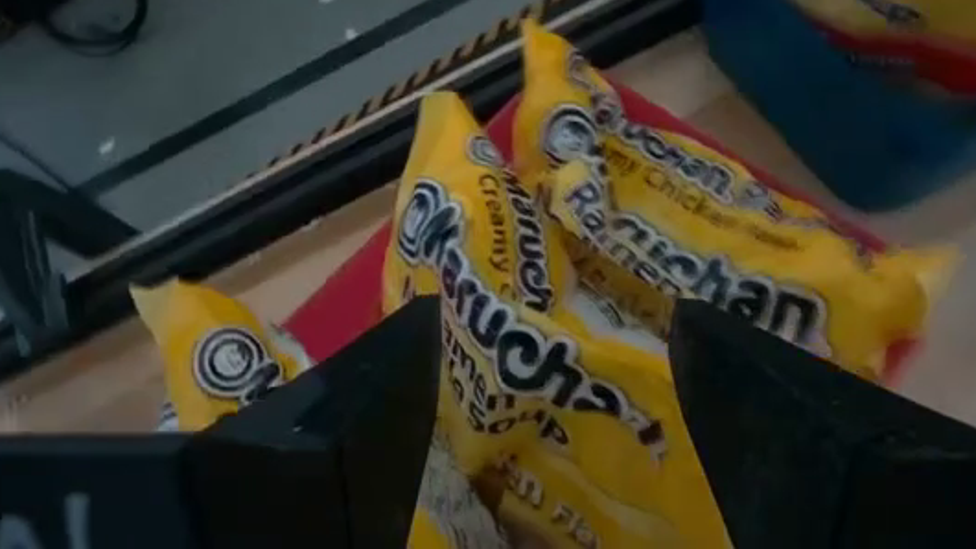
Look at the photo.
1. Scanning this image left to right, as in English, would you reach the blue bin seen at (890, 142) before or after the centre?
after
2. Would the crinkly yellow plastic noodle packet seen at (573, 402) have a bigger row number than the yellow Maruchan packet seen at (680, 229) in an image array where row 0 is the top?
yes
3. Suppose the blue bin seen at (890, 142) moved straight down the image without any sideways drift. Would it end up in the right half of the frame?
yes
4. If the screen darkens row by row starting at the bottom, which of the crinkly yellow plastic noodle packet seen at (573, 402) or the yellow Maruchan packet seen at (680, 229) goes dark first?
the crinkly yellow plastic noodle packet
